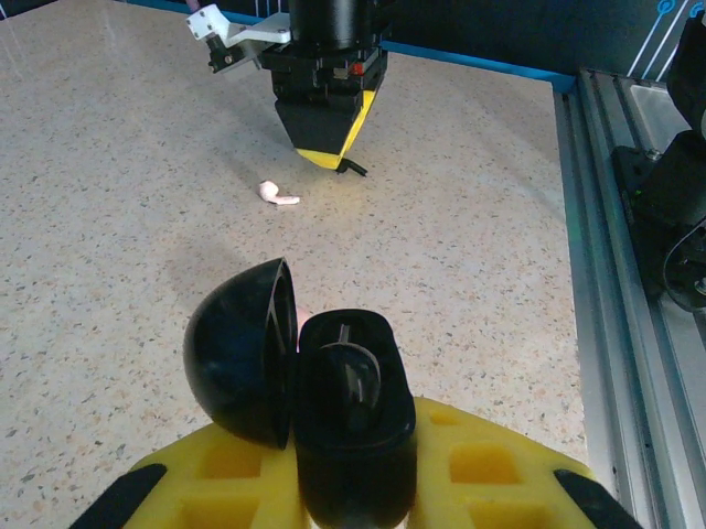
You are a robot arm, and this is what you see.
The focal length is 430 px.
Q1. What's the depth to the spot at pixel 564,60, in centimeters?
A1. It's 57.6 cm away.

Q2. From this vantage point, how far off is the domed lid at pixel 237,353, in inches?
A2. The domed lid at pixel 237,353 sits about 2.4 in away.

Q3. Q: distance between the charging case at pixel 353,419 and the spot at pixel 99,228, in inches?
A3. It's about 12.1 in.

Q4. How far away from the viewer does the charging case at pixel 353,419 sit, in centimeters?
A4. Somewhere near 6.3 cm.

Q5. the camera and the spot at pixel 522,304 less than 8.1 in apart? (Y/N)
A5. N.

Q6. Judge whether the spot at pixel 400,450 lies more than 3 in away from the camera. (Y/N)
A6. N.

